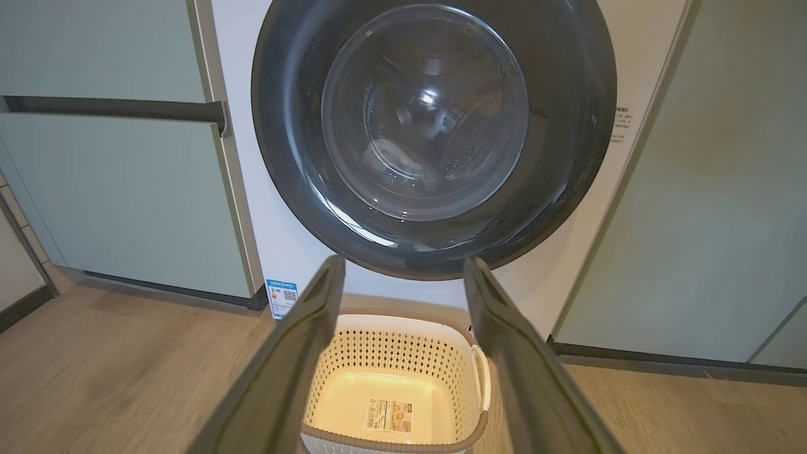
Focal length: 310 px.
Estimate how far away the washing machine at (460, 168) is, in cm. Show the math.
Actual size ≈ 59.7 cm
Edges: (241, 168), (624, 168)
Size in pixels = 624 − 241 = 383 px
Distance from the camera = focal length × actual size ÷ size in pixels = 310 × 59.7 ÷ 383 = 48.3 cm
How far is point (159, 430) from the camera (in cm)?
52.3
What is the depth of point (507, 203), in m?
0.45
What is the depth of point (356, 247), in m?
0.53
